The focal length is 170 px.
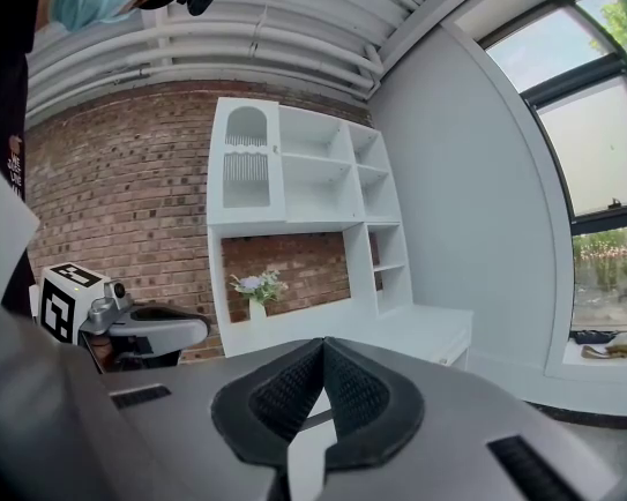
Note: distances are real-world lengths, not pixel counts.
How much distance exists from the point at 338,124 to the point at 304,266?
2.978 feet

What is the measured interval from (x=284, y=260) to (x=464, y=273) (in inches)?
43.87

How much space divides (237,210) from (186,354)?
82.9 cm

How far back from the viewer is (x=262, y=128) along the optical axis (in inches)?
27.79

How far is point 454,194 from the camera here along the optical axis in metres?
0.876

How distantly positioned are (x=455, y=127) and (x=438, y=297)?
1.157m

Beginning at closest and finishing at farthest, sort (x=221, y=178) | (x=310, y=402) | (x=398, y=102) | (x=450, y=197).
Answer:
(x=310, y=402)
(x=221, y=178)
(x=450, y=197)
(x=398, y=102)

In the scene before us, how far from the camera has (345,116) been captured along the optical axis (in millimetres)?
1346

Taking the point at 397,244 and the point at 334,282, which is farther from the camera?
the point at 334,282

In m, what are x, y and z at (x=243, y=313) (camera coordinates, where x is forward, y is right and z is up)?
(0.873, -0.379, -0.335)

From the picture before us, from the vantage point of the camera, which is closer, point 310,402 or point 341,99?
point 310,402

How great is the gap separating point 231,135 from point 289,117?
15.05 inches

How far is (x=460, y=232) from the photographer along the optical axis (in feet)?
2.858

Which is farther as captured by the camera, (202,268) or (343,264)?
(343,264)

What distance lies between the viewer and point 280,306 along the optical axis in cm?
96.4

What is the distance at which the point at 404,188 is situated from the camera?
48.31 inches

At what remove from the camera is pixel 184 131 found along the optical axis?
0.853 meters

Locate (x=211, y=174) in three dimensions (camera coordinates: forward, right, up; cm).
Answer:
(60.8, -40.3, 29.6)

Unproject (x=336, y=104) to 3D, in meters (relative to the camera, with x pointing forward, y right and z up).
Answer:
(1.327, 0.196, 1.356)

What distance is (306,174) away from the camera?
37.32 inches

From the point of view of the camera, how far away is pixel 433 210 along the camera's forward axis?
102.7 cm

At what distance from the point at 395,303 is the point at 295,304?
636 millimetres

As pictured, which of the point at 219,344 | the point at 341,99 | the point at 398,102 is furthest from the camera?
the point at 341,99
